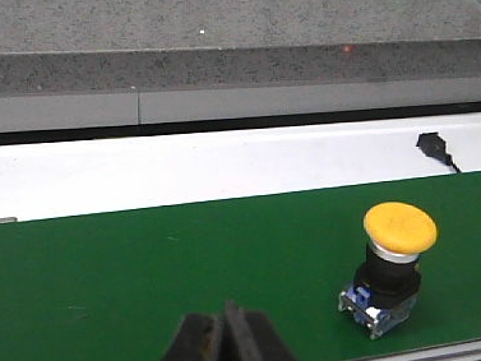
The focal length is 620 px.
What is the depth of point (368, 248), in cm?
34.8
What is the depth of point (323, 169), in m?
0.600
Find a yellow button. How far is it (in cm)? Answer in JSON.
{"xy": [398, 226], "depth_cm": 33.5}
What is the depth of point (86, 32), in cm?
57.3
